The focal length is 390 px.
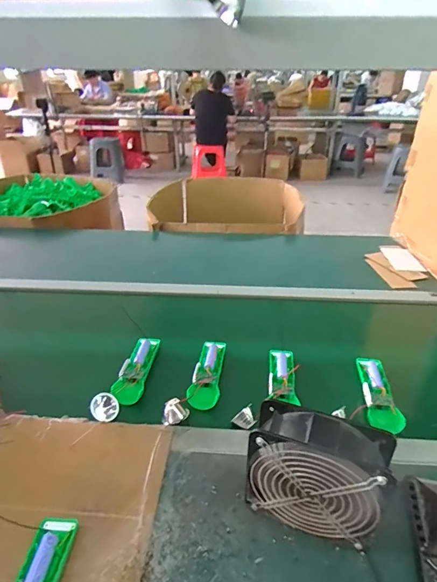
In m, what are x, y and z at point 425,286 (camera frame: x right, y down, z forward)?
(0.486, -0.009, 0.910)

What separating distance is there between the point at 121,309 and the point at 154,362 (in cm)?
16.5

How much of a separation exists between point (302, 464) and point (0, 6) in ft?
1.47

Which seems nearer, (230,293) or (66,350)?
(66,350)

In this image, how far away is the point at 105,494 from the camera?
471mm

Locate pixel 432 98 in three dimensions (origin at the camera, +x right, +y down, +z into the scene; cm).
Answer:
(47.4, -42.7, 85.8)

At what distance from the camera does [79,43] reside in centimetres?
39.0

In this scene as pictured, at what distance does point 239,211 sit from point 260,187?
124 millimetres

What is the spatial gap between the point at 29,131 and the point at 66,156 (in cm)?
45.8

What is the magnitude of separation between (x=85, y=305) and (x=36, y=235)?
1.110 ft

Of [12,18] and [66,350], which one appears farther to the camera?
[66,350]

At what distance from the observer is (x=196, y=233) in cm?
119.0

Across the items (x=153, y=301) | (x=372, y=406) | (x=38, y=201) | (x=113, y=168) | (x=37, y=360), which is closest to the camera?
(x=372, y=406)

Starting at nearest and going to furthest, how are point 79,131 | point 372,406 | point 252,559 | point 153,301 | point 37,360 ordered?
point 252,559, point 372,406, point 37,360, point 153,301, point 79,131

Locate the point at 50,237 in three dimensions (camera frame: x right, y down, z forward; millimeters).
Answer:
(-452, -144, 1041)

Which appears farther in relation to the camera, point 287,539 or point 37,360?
point 37,360

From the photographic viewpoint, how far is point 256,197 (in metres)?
1.55

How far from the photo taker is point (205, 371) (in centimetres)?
64.6

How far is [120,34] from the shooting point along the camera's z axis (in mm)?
449

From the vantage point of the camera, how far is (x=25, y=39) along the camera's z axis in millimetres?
301

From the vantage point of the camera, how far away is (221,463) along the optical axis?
526mm

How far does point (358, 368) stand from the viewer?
0.68m

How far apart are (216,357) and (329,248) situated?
0.60 m
